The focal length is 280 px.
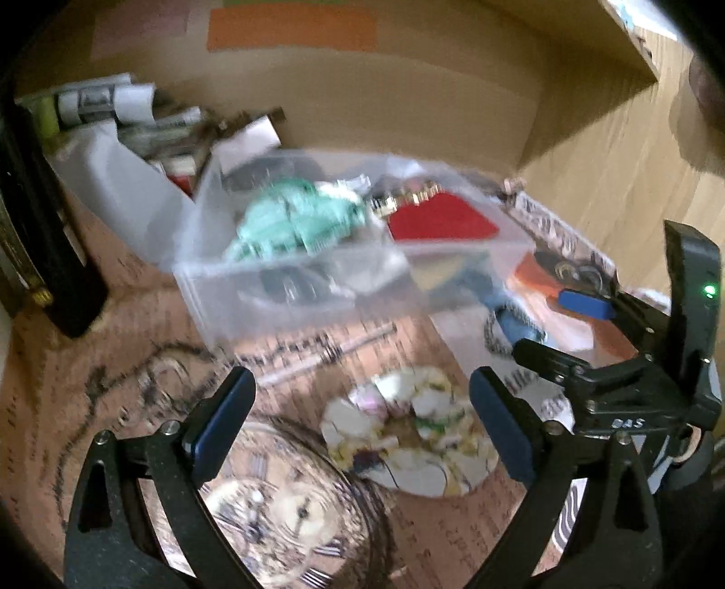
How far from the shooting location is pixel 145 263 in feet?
0.516

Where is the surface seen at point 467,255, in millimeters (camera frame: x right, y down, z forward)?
(72, -26, 181)

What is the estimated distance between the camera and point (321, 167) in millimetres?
266

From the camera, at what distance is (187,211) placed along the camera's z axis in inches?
8.96

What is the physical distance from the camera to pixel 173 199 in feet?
0.687

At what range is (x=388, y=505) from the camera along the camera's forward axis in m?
0.116

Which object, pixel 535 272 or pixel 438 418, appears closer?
pixel 438 418

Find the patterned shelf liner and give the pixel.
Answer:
(91, 363)

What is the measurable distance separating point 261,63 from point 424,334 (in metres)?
0.351

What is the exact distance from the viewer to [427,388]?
0.499 feet

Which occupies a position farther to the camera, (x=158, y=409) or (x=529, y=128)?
(x=529, y=128)

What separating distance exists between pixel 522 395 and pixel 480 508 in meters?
0.092

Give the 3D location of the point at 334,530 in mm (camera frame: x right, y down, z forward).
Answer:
(-14, 120, 102)

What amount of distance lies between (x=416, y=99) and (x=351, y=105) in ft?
0.313

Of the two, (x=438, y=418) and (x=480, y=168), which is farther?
(x=480, y=168)

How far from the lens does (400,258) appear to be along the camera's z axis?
0.162 meters

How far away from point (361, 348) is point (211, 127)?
269 millimetres

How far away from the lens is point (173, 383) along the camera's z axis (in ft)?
0.475
